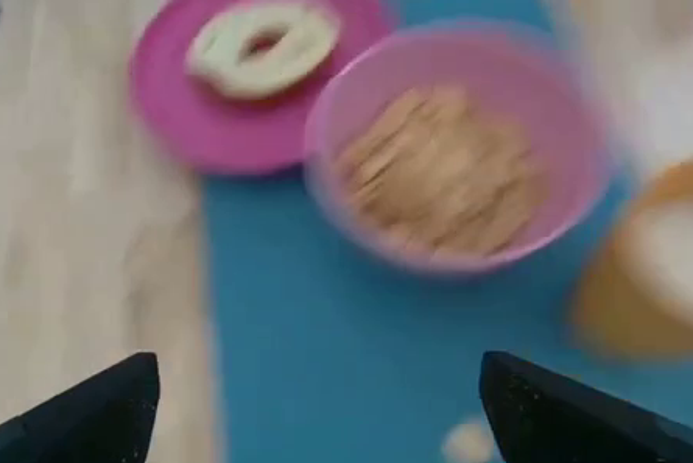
Input: In the gripper's frame, what is the left/right and up/down move toward the pink plate at (231,137)?
Output: Left 0.045 meters; up 0.027 meters.
Input: How far must I translate sideways so my jaws align with the grain-filled amber cup at (633,325)?
Output: Right 0.149 meters.
Input: Question for the scene: gripper goes 0.2 meters ahead in its facing direction — is the pink plate at (231,137) still beyond it? (Y/N)
Output: Y.
Input: How much reach is still needed along the approach axis to get level with the grain-filled amber cup at (633,325)?
Output: 0.109 meters.
